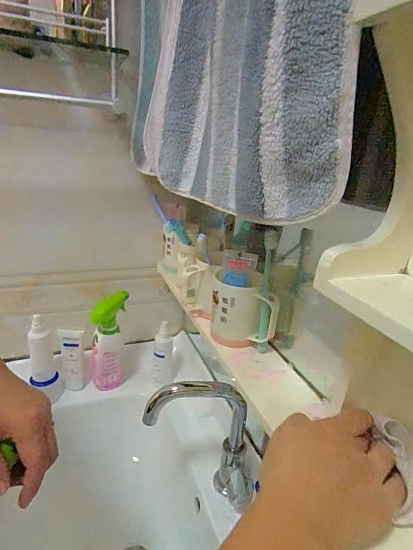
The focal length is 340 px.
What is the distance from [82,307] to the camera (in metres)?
0.794

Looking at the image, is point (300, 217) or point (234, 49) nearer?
point (300, 217)

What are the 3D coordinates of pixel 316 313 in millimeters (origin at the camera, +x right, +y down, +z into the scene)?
(157, 56, 485)

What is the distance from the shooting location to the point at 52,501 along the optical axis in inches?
26.10

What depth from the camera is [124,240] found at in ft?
2.687

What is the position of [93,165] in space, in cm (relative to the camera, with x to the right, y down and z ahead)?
(-25.1, -24.5, 75.6)

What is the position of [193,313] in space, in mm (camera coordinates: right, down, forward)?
(-22, 69, 599)

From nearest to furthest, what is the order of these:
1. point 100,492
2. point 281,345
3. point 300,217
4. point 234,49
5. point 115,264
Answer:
point 300,217
point 234,49
point 281,345
point 100,492
point 115,264

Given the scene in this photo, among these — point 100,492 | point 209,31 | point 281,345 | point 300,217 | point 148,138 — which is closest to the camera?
point 300,217

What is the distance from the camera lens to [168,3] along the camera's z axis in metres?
0.432

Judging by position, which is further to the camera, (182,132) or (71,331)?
(71,331)

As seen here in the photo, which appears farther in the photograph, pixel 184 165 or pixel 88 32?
pixel 88 32

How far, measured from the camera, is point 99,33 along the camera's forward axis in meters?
0.548

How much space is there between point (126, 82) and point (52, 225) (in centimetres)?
34.7

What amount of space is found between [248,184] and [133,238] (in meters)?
0.555

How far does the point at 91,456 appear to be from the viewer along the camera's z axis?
721 millimetres

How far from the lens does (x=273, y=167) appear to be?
0.940ft

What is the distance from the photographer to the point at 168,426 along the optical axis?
0.744 m

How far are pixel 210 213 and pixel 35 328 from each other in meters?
0.437

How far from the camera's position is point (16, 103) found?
2.174 feet

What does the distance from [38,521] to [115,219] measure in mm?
627

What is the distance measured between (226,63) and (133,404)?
69.3cm

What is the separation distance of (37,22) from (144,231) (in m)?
0.427
